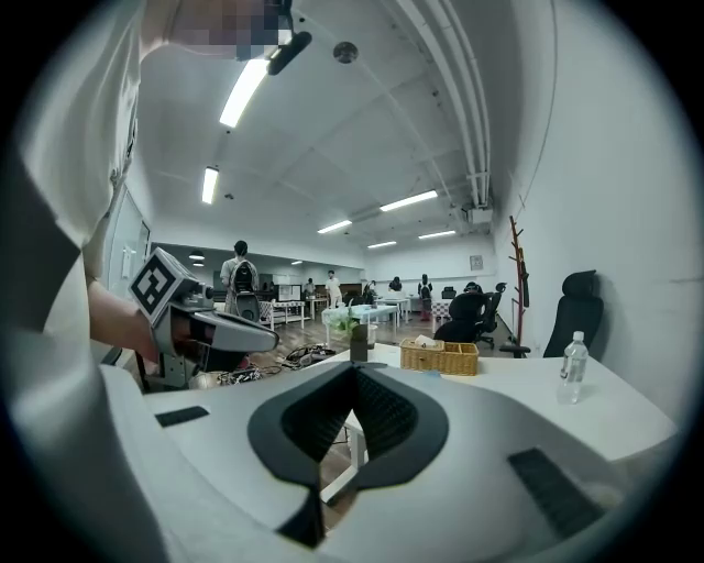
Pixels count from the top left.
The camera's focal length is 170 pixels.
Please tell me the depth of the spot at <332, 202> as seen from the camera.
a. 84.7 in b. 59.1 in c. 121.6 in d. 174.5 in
d.
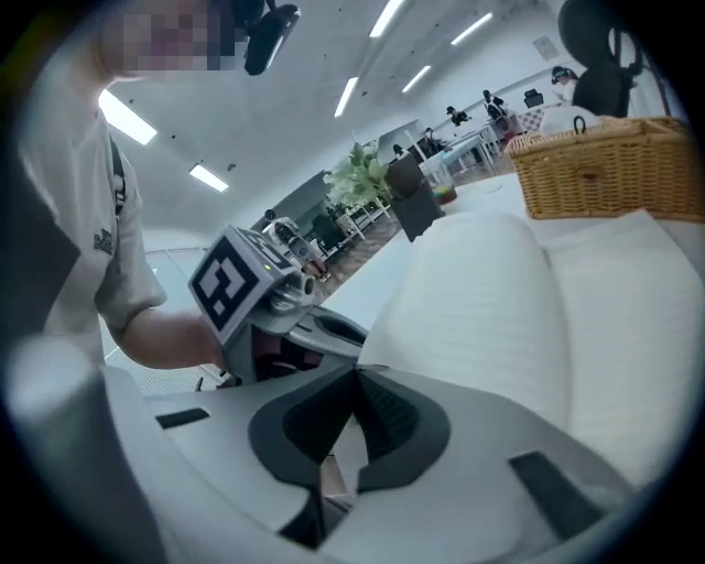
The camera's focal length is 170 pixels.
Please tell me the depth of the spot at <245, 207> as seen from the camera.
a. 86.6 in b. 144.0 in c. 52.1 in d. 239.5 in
b.
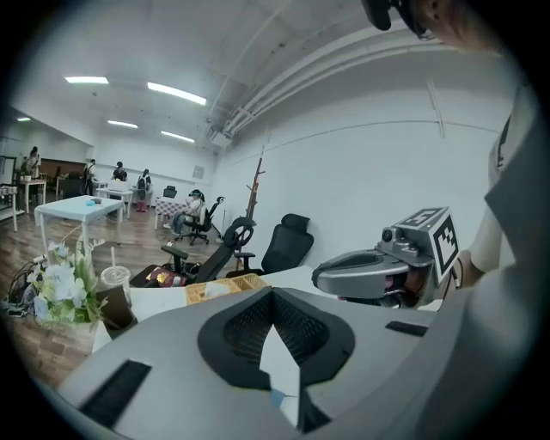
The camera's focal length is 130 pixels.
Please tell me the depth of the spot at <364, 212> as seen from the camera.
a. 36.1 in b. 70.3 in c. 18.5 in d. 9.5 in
a.
